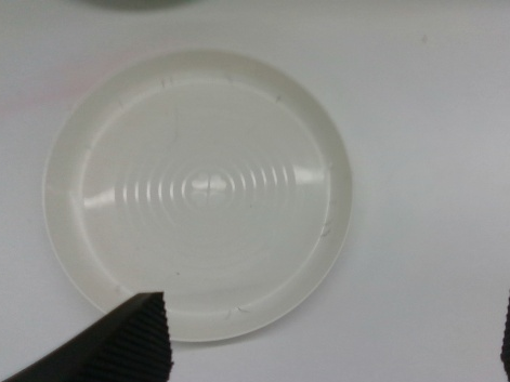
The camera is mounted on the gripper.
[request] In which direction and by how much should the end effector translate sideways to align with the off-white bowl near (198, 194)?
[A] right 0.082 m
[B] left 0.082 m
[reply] B
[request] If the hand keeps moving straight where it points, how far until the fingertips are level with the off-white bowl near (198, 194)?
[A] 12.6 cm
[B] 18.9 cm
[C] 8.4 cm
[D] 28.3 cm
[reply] B
